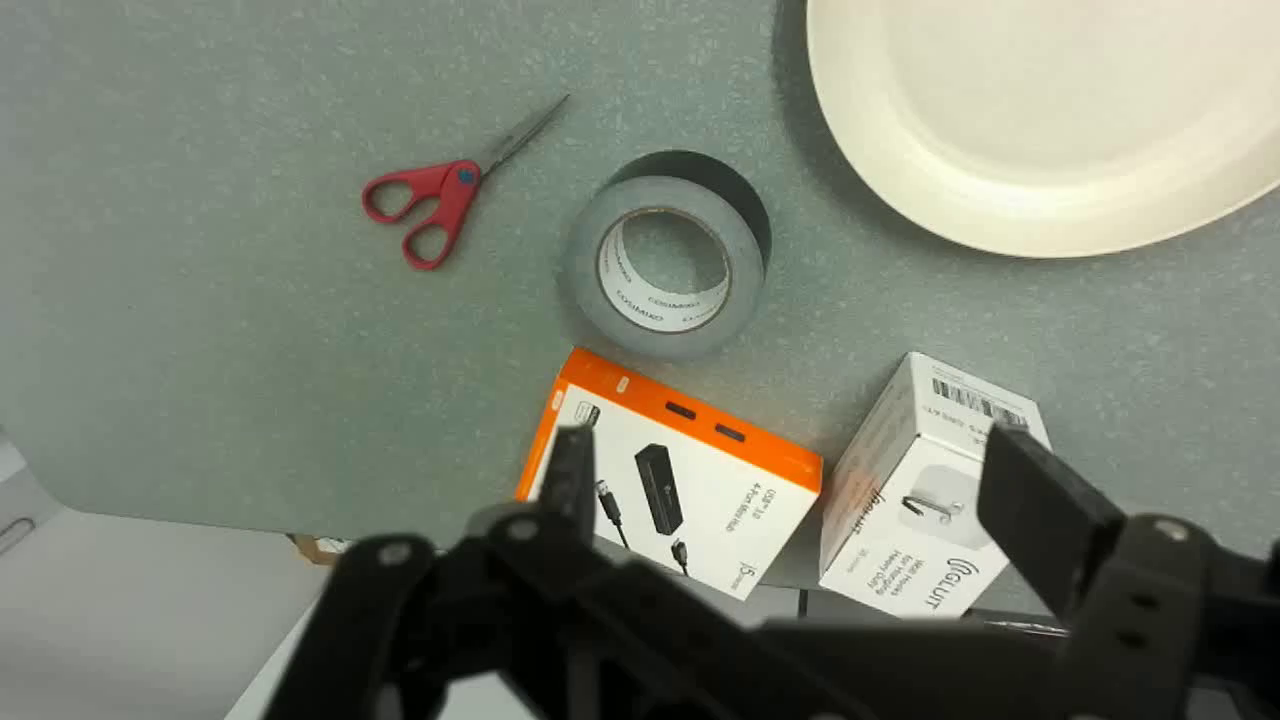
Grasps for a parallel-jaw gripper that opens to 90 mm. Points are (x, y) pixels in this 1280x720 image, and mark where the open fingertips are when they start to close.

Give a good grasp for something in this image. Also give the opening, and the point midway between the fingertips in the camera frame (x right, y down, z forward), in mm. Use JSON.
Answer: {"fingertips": [[571, 200], [637, 234]], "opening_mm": 46, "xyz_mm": [-24, -90, 452]}

